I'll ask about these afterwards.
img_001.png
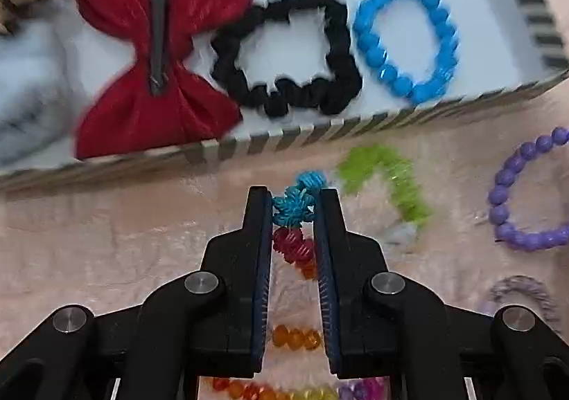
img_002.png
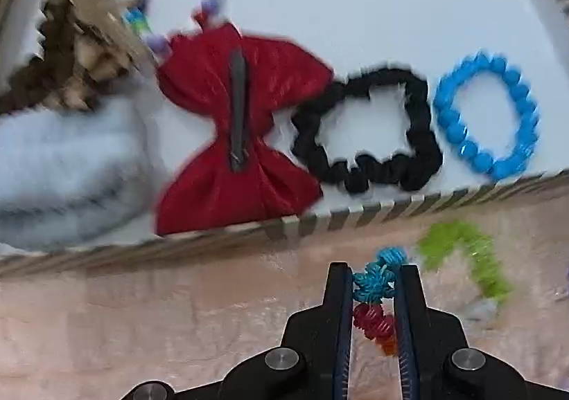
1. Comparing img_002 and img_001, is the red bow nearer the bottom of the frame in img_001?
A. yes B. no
B
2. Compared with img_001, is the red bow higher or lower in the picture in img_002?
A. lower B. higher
A
